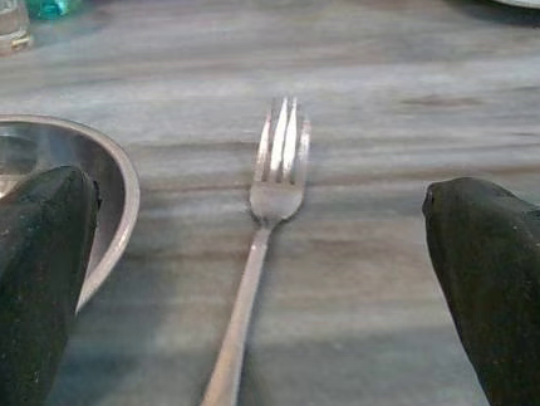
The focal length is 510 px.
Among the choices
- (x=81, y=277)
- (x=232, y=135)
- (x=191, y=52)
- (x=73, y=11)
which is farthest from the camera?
(x=73, y=11)

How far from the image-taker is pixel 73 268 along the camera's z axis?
8.5 centimetres

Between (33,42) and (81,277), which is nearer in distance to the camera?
(81,277)

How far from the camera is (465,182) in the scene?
0.320 ft

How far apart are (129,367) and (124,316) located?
2.1 centimetres

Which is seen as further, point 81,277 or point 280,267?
point 280,267

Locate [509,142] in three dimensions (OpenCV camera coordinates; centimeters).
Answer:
(11.7, -3.0, 26.1)

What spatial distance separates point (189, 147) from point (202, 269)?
89mm

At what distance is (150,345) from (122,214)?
0.147 ft

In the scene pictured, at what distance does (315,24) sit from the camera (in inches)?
16.39

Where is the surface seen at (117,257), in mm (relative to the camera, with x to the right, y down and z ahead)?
(-46, 16, 152)

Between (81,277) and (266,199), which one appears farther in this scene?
(266,199)

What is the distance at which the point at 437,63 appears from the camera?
13.49 inches

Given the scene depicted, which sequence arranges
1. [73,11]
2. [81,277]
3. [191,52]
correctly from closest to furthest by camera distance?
[81,277]
[191,52]
[73,11]

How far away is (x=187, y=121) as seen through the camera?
0.927 ft

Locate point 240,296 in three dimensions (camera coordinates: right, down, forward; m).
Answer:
(-0.010, 0.032, 0.177)

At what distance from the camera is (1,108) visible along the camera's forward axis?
30.4 cm

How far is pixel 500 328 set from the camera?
0.262ft

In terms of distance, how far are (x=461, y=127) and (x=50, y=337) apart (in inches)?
9.62

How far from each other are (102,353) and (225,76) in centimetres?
21.9

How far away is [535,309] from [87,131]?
0.19 metres

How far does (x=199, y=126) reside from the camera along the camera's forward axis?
10.95 inches

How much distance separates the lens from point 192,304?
0.579ft
